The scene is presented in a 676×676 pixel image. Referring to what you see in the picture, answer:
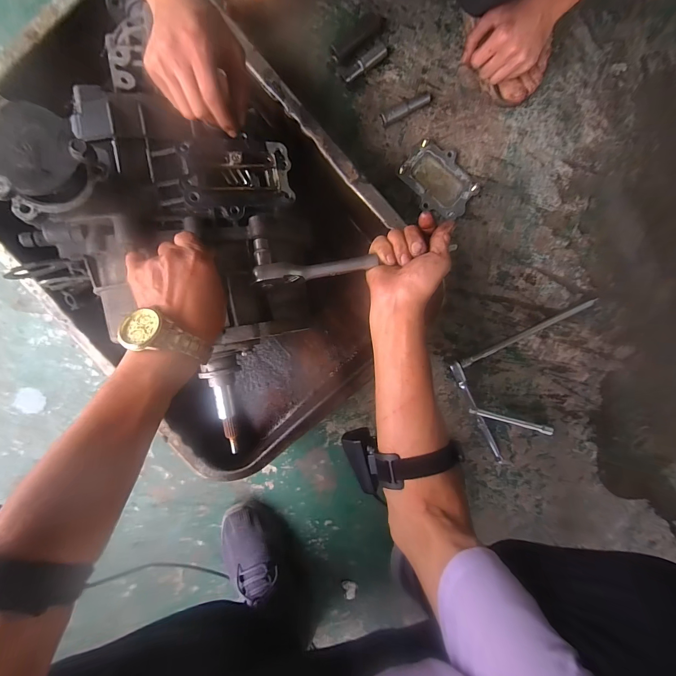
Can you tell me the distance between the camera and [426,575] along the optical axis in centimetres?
29.0

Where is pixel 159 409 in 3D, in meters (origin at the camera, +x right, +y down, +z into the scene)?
(-0.151, 0.061, 0.273)

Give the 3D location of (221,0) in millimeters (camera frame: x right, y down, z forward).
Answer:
(-175, -506, 484)

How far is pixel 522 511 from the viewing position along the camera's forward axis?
56.2cm

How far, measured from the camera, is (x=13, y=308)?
1.784 ft

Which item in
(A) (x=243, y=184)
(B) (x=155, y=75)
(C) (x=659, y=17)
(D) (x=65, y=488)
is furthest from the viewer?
(C) (x=659, y=17)

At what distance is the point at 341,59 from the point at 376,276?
0.385 m

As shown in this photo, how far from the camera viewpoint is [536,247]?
528 mm

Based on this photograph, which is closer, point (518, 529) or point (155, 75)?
point (155, 75)

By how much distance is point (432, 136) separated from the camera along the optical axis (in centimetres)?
51.3

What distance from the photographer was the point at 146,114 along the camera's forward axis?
36.0 centimetres

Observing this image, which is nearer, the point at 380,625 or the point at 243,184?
the point at 243,184

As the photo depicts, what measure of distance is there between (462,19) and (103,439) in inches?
28.10

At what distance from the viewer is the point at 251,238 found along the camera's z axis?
0.373 metres

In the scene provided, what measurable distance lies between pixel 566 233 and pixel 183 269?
22.41 inches

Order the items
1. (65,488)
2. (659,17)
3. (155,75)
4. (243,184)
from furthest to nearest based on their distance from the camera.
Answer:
(659,17) → (243,184) → (155,75) → (65,488)

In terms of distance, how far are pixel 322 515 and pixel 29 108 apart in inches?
24.91

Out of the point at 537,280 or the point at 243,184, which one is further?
the point at 537,280

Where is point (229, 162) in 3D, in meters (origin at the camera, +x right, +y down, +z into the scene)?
(-0.125, -0.202, 0.372)

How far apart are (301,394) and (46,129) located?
42.5 cm

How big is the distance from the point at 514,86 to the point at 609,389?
0.503 metres

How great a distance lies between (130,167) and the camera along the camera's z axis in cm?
34.6

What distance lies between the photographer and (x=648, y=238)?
0.518 metres
